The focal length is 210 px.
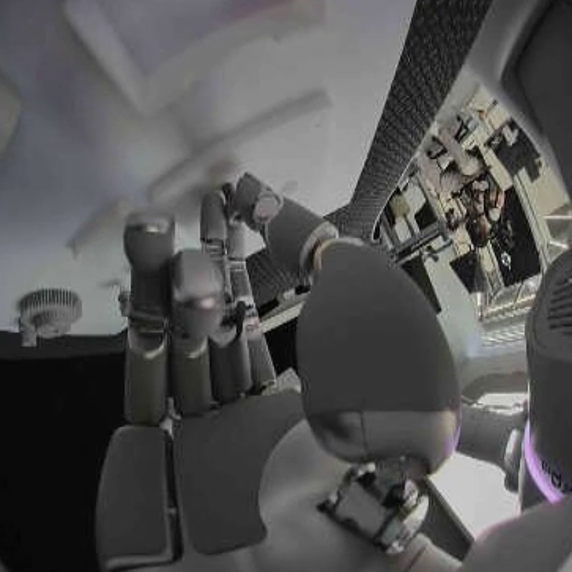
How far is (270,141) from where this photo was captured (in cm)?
10.6

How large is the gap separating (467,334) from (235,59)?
172.58 inches

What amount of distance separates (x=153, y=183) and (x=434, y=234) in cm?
137.6

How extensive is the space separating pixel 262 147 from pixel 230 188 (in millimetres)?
27

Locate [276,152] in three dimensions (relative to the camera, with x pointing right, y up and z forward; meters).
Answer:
(-0.005, 0.064, 0.116)

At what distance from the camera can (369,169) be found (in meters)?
0.207

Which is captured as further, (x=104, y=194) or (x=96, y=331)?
(x=96, y=331)

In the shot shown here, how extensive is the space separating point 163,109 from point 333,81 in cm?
8.6

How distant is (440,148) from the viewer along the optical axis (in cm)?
195.3

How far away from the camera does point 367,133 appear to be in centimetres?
14.2

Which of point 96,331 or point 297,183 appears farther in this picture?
point 96,331

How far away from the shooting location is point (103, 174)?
0.073 metres

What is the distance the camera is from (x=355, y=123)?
5.01 inches

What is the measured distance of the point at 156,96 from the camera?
0.060 m

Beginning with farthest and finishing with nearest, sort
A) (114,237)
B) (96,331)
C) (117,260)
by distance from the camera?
(96,331)
(117,260)
(114,237)

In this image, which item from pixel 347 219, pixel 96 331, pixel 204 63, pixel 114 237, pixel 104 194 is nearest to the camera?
pixel 204 63

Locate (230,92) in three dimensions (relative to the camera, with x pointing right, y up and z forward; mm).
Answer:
(-24, 68, 75)

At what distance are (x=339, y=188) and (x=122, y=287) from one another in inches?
9.07

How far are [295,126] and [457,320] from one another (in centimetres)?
420.6

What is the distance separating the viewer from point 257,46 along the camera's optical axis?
0.062 meters

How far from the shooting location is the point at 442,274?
3.081m

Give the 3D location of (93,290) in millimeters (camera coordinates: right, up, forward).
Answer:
(-172, -6, 143)

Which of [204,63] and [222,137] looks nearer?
[204,63]
